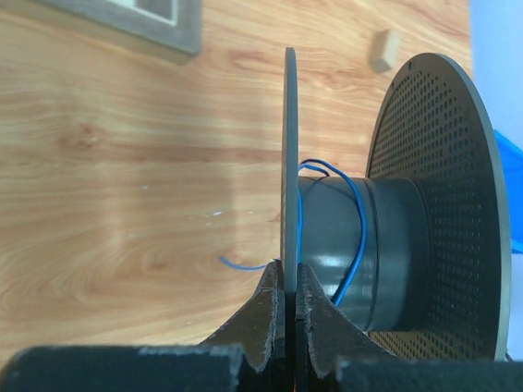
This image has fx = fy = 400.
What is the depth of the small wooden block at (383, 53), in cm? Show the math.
Actual span ≈ 5.5 cm
Edges: (381, 72), (387, 30)
Apparent span = √((387 − 381)² + (72 − 30)²) = 42 px
Depth = focal length × actual span / apparent span = 400 × 5.5 / 42 = 52.4 cm
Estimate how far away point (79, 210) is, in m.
0.288
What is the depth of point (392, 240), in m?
0.172
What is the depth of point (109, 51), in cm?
30.5
